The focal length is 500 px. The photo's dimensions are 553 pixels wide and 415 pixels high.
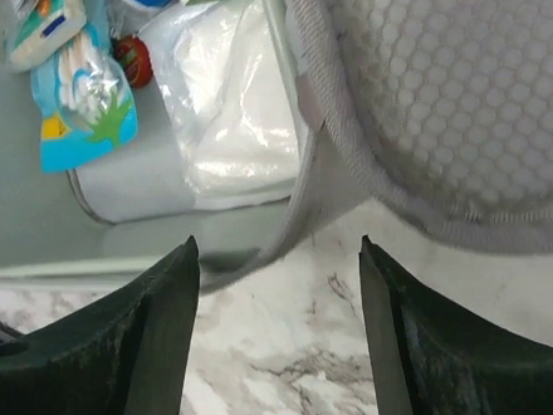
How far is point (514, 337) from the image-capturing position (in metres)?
0.078

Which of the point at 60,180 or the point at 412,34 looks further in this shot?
the point at 60,180

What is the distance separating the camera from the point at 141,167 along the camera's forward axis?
11.04 inches

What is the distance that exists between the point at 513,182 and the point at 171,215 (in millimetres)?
206

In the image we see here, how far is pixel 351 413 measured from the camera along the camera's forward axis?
0.795 ft

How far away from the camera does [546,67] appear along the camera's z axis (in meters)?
0.088

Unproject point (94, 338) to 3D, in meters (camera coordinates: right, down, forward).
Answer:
(-0.029, 0.021, 0.082)

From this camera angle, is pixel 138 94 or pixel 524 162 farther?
pixel 138 94

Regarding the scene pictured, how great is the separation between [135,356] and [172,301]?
0.028 m

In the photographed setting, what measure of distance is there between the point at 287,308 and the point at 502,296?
0.339 ft

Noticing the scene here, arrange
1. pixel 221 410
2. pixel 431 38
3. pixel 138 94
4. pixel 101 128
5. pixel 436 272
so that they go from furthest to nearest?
pixel 221 410
pixel 138 94
pixel 101 128
pixel 436 272
pixel 431 38

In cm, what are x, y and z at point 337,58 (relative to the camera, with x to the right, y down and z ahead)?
(1.2, -3.0, 9.6)

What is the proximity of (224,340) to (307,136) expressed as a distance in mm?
191

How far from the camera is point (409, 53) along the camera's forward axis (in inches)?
3.68

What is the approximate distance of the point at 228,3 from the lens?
0.617 ft

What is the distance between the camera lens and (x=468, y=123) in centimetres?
9.3

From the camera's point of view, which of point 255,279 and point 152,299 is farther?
point 255,279

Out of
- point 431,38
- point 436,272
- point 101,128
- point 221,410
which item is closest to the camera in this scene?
point 431,38

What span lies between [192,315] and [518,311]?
123 mm

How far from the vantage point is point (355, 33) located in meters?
0.095

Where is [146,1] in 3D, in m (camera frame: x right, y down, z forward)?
(-0.055, -0.087, 0.208)

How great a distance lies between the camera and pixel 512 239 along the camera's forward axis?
0.096 meters

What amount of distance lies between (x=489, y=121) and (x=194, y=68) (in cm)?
14.9
